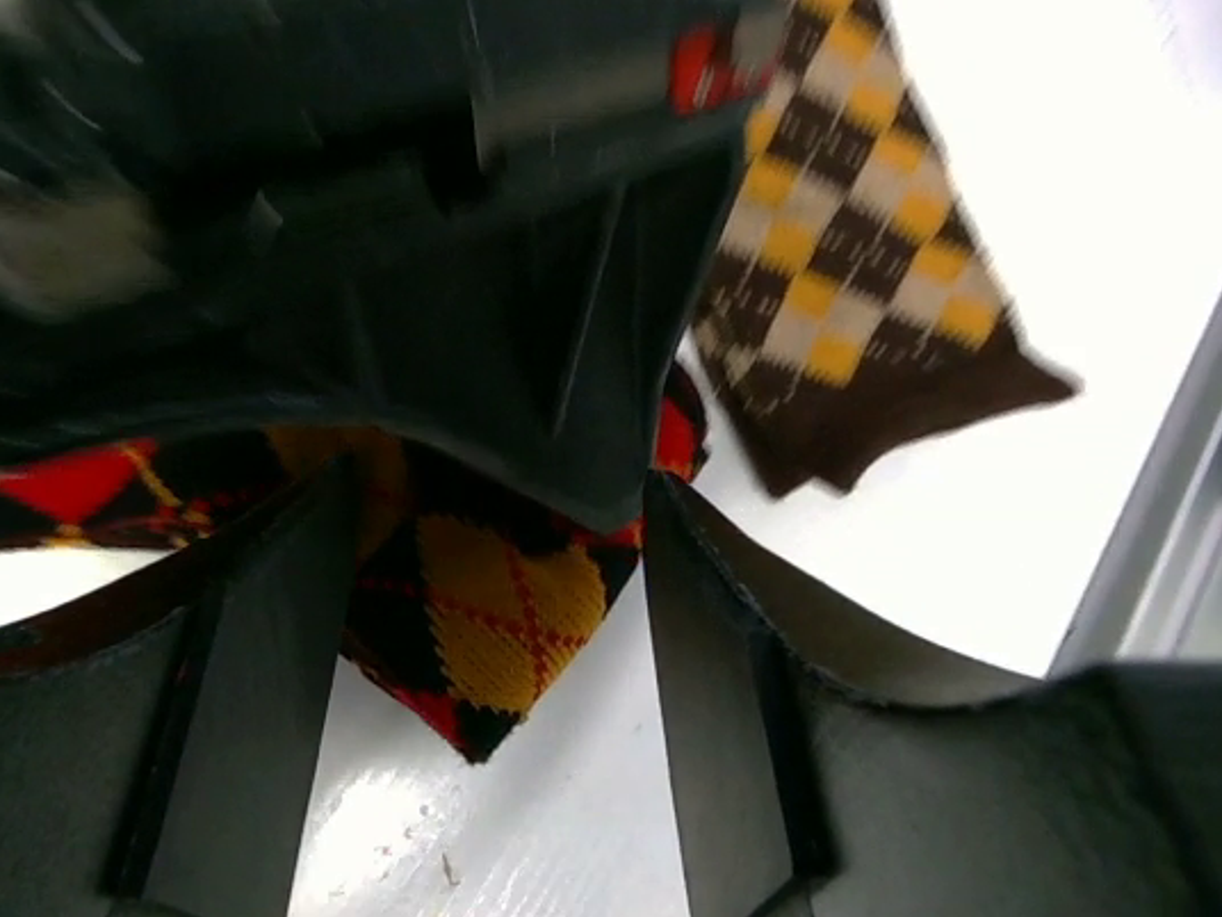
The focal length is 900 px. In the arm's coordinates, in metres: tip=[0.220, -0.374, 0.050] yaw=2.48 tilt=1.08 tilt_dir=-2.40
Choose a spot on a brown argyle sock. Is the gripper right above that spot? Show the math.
Brown argyle sock: pixel (853, 329)
Where the gripper would land: (499, 486)
Gap right in the picture ≈ 0.092 m
Gap up in the picture ≈ 0.041 m
Picture right, in the arm's axes = (cos(yaw), sin(yaw)) = (cos(2.48), sin(2.48)) = (-0.789, 0.614)
Picture up, in the arm's axes = (-sin(yaw), cos(yaw)) = (-0.614, -0.789)
Move = gap right * picture right + gap up * picture up = 0.092 * (-0.789, 0.614) + 0.041 * (-0.614, -0.789) = (-0.098, 0.024) m
Goal = tip + move = (0.220, -0.374) + (-0.098, 0.024) = (0.122, -0.350) m
Distance to move = sqrt((-0.098)^2 + 0.024^2) = 0.101 m
Lined up (within 0.02 m)? 0.101 >= 0.02, so no
